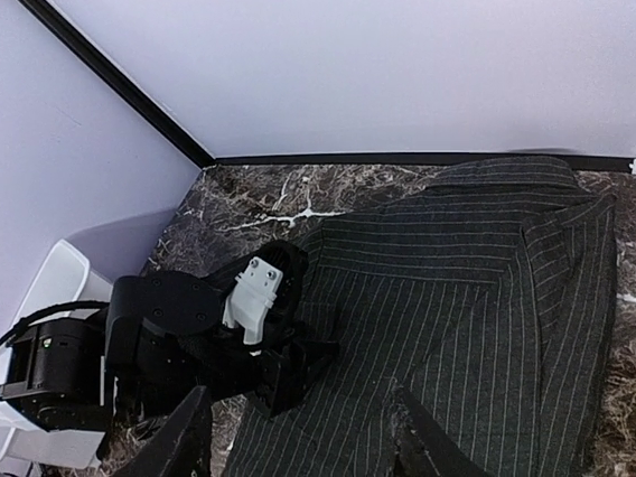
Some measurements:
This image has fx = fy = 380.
In the photo, the shirt at (477, 310) is found to the right of the gripper.
The forward offset of the shirt at (477, 310) from the gripper's fingertips along the gripper's pointing direction is 18 cm.
